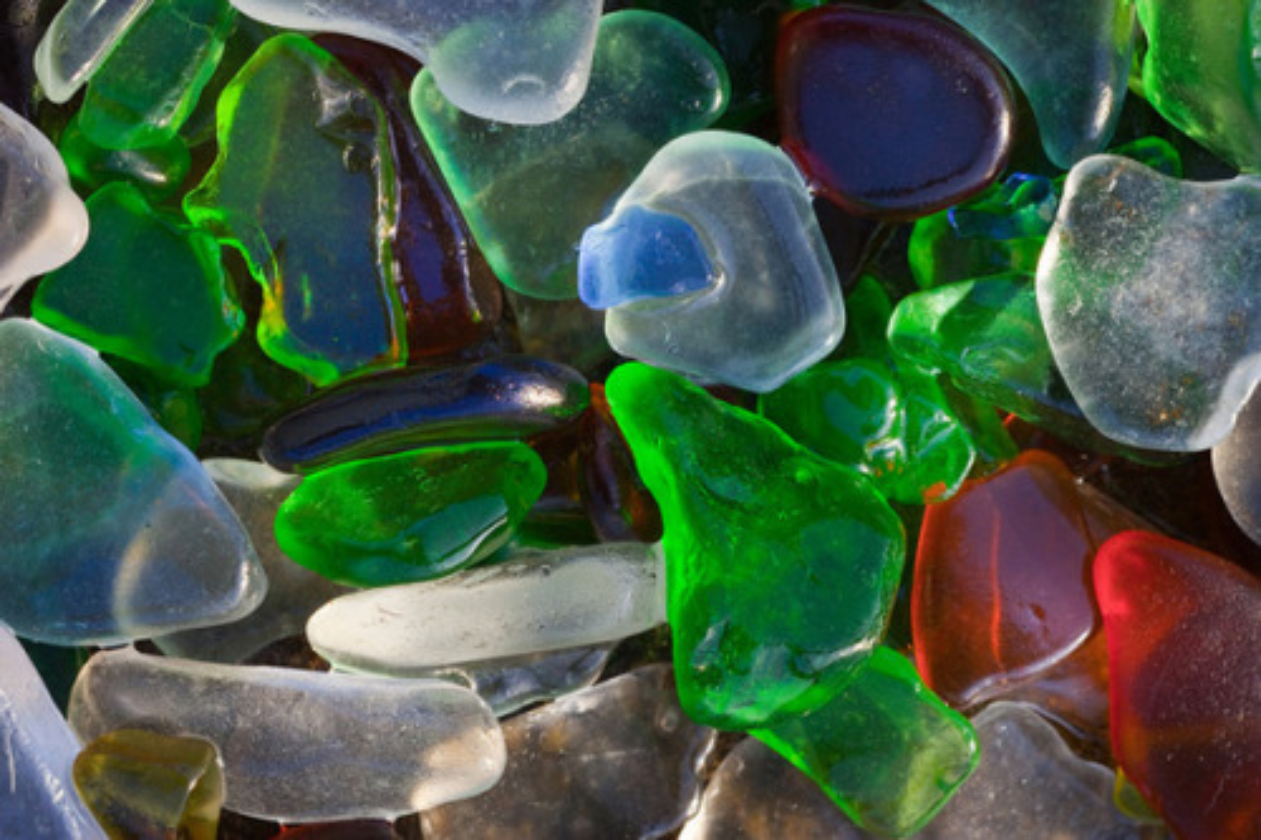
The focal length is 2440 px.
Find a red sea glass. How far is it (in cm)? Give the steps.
Location: (1015, 591)
Edge pixels: (1012, 697), (1025, 452)
Size in the image = √((1025 − 1012)² + (697 − 452)²) = 245 px
Actual size ≈ 1.5 cm
Depth = focal length × actual size / size in the image = 2440 × 1.5 / 245 = 14.9 cm
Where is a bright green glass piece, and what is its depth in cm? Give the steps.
Location: (757, 553)
Edge pixels: (674, 374), (825, 700)
Size in the image = √((825 − 674)² + (700 − 374)²) = 359 px
Actual size ≈ 2.1 cm
Depth = focal length × actual size / size in the image = 2440 × 2.1 / 359 = 14.3 cm
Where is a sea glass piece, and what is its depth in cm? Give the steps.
Location: (303, 735)
Edge pixels: (71, 694), (500, 765)
Size in the image = √((500 − 71)² + (765 − 694)²) = 435 px
Actual size ≈ 2.6 cm
Depth = focal length × actual size / size in the image = 2440 × 2.6 / 435 = 14.6 cm
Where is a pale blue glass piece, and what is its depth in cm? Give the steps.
Location: (742, 258)
Edge pixels: (704, 132), (755, 389)
Size in the image = √((755 − 704)² + (389 − 132)²) = 262 px
Actual size ≈ 1.5 cm
Depth = focal length × actual size / size in the image = 2440 × 1.5 / 262 = 14.0 cm
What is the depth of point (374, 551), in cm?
14.2
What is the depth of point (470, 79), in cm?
14.2
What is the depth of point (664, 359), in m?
0.14
